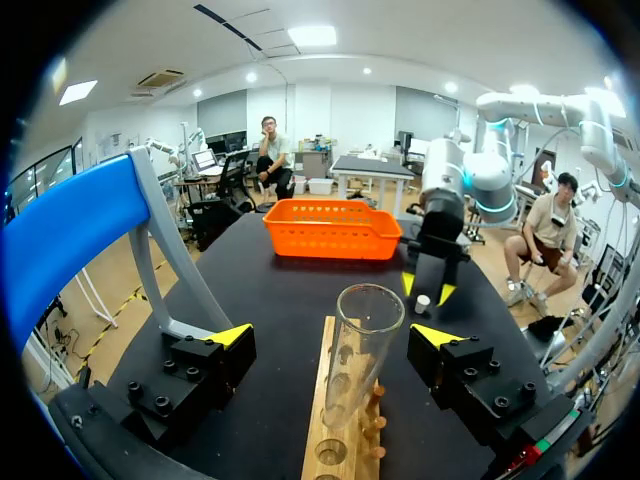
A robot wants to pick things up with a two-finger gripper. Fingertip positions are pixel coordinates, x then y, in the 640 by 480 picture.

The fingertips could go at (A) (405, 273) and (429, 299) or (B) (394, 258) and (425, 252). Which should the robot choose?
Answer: B

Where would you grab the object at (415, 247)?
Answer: [[399, 256], [425, 256]]

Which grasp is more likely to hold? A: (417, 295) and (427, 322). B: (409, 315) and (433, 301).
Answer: A

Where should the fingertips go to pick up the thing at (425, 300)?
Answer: [[409, 304], [431, 313]]

